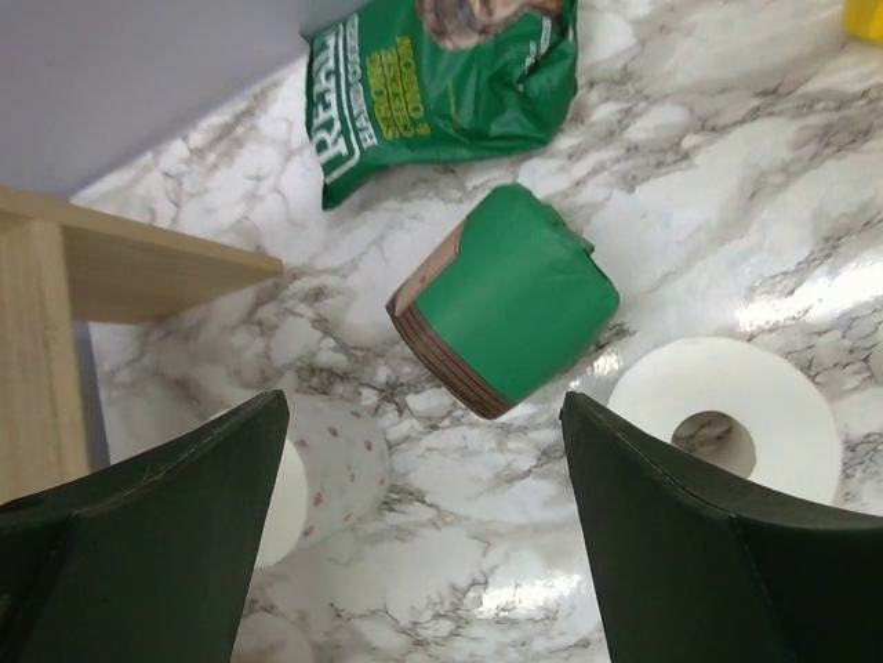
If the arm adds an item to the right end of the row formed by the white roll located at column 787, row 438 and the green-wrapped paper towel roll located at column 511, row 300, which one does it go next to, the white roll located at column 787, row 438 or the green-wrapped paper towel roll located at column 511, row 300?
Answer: The white roll.
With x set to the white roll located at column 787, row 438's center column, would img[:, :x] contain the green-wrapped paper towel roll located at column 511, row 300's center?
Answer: Yes.
